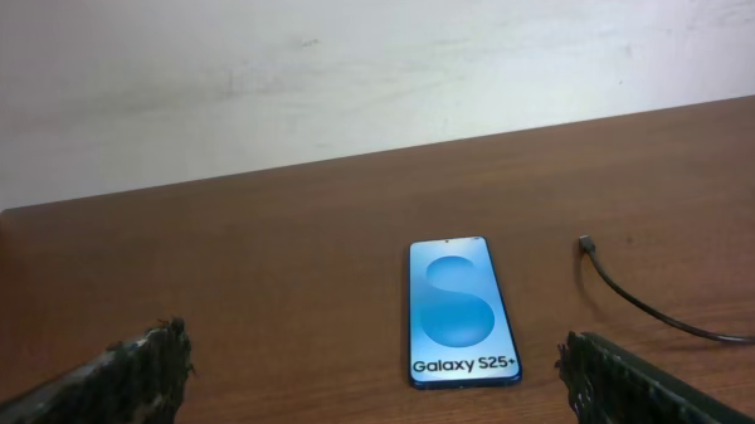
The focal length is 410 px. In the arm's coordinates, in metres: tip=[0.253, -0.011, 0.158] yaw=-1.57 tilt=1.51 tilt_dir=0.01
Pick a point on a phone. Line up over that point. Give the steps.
Phone: pixel (464, 356)
Going straight down, the gripper lands: below the image
Offset right in the image ≈ 0.034 m
Offset up in the image ≈ 0.129 m
Image right, in the arm's axes = (cos(yaw), sin(yaw)) = (cos(-1.57), sin(-1.57)) = (0.001, -1.000)
Image up, in the arm's axes = (-sin(yaw), cos(yaw)) = (1.000, 0.001)
Move = offset right × image right + offset up × image up = 0.034 × (0.001, -1.000) + 0.129 × (1.000, 0.001) = (0.129, -0.034) m
Goal = tip + move = (0.253, -0.011) + (0.129, -0.034) = (0.382, -0.045) m
Distance to move = √(0.129² + (-0.034)²) = 0.133 m
Lined up to begin with (within 0.02 m)? 0.133 ≥ 0.02, so no
